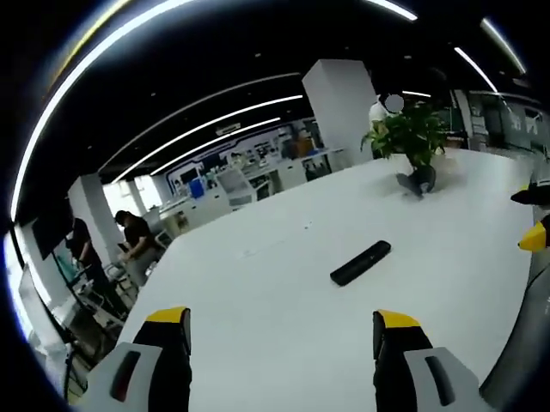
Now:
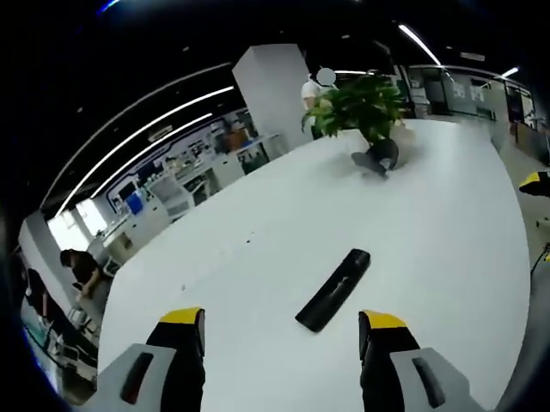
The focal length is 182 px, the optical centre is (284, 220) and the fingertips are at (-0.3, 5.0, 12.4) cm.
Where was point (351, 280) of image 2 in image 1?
[374, 259]
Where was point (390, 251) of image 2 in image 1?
[409, 250]
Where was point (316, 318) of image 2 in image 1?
[344, 278]
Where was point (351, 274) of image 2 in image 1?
[374, 255]
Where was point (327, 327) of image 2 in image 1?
[351, 284]
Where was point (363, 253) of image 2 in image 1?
[387, 244]
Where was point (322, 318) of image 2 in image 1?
[349, 278]
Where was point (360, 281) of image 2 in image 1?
[380, 261]
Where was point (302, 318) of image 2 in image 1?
[335, 275]
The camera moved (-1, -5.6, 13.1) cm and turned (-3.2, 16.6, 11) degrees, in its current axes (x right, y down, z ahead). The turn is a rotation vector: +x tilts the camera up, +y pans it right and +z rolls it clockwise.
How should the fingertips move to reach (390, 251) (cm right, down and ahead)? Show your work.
In image 1: (409, 250)
Lens distortion: too large to triangulate
Estimated depth ≈ 26.8 cm
Right of the camera ≈ 17.9 cm
Down from the camera ≈ 5.2 cm
Offset = (right, down, depth) - fingertips = (17.9, 5.2, 26.8) - (-0.3, 5.0, 12.4) = (18.2, 0.2, 14.4) cm
If I closed now, would that point be between the fingertips? no
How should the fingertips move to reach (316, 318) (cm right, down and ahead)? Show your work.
In image 1: (344, 278)
Lens distortion: too large to triangulate
Estimated depth ≈ 21.7 cm
Right of the camera ≈ 4.3 cm
Down from the camera ≈ 13.3 cm
Offset = (right, down, depth) - fingertips = (4.3, 13.3, 21.7) - (-0.3, 5.0, 12.4) = (4.6, 8.3, 9.3) cm
If I closed now, would that point be between the fingertips? no
